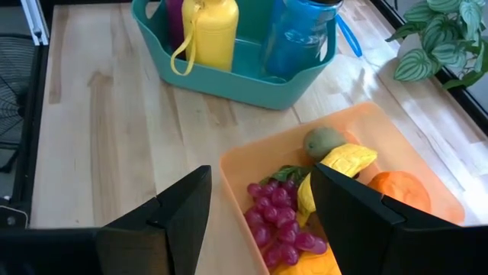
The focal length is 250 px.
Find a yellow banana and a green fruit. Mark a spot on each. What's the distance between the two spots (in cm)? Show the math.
Yellow banana: pixel (339, 162), depth ≈ 28.6 cm
Green fruit: pixel (323, 140), depth ≈ 31.7 cm
Gap in the image plane ≈ 2.6 cm
Depth gap = 31.7 - 28.6 = 3.1 cm
Distance = √(gap in the image plane² + depth gap²) = √(2.6² + 3.1²) = 4.0 cm
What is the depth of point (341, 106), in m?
0.439
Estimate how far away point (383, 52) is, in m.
0.538
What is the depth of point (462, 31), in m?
0.414
